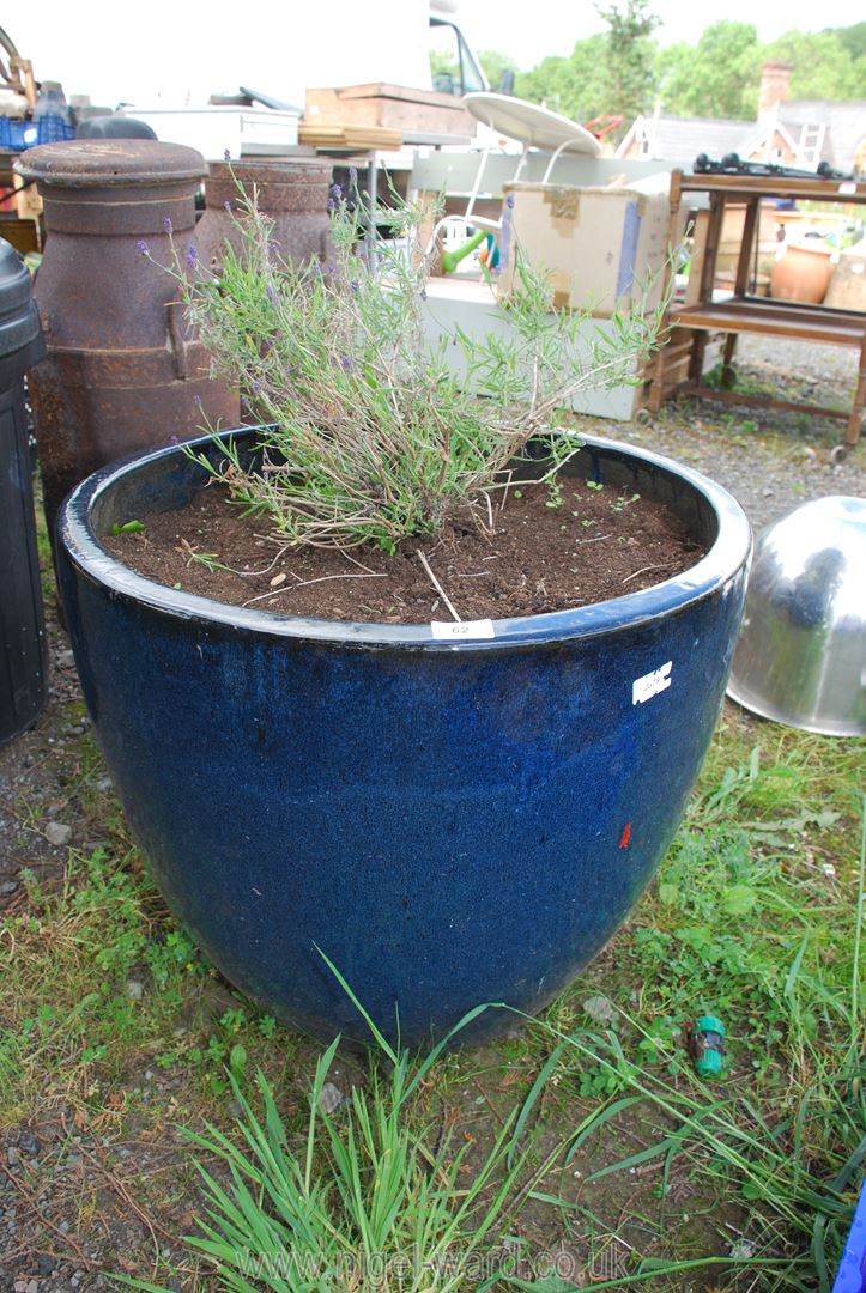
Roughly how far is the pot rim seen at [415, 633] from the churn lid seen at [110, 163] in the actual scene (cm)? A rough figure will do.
130
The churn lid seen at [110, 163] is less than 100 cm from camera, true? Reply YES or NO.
NO.
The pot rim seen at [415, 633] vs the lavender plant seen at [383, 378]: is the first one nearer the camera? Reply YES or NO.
YES.
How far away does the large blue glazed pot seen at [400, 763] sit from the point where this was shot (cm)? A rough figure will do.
139
